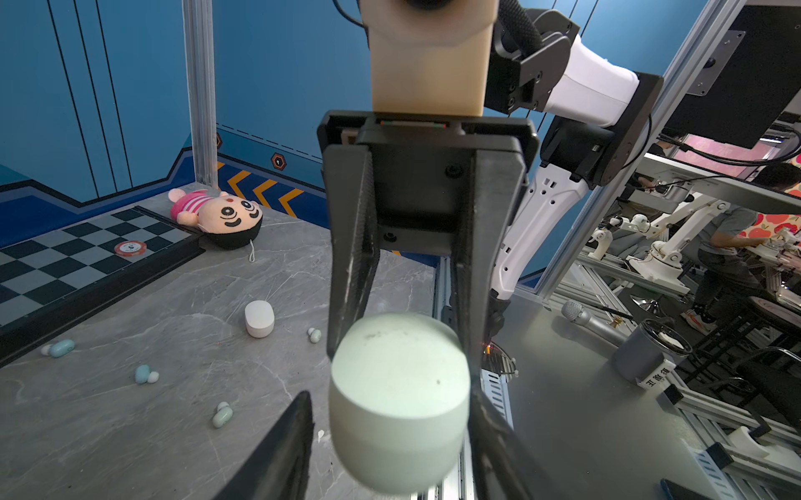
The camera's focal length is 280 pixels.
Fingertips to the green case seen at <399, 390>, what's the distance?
About 3.0 centimeters from the green case seen at <399, 390>.

